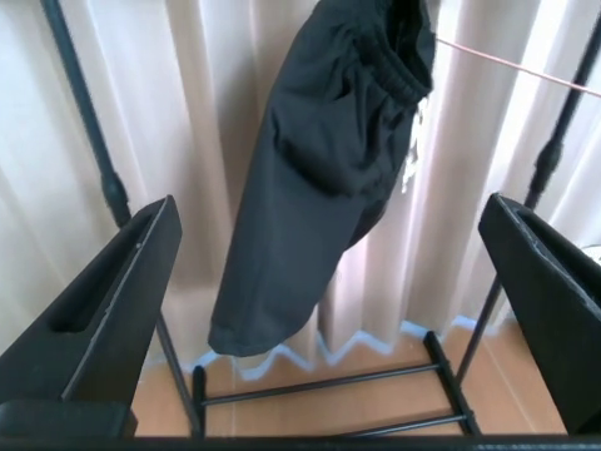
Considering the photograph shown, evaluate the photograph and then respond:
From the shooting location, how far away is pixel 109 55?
692mm

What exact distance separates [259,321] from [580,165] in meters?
0.868

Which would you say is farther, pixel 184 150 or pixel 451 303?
pixel 451 303

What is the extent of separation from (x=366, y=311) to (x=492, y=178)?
0.525 m

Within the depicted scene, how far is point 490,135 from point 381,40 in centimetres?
49.7

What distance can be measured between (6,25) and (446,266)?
3.630 feet

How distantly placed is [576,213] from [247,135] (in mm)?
853

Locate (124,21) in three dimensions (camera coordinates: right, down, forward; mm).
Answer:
(-291, -337, 674)

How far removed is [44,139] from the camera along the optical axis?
80.4 cm

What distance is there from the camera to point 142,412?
1.233m

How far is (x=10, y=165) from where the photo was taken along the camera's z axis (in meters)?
0.825

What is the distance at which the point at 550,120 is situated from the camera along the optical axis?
868 mm

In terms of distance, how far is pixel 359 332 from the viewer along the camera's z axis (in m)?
1.308

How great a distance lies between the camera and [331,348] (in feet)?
4.235

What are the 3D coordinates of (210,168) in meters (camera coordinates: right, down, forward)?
(-0.192, -0.122, 0.877)

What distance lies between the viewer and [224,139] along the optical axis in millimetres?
841

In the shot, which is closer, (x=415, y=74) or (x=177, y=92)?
(x=415, y=74)

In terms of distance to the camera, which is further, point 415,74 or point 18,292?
point 18,292

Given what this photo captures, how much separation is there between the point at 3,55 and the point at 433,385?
53.38 inches

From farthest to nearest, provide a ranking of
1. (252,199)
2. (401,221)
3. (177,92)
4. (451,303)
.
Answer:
(451,303) > (401,221) > (177,92) > (252,199)

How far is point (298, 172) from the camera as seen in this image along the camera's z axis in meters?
0.580

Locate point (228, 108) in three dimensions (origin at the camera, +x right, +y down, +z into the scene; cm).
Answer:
(-14.3, -23.3, 81.1)

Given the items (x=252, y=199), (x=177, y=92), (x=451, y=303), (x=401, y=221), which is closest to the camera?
(x=252, y=199)
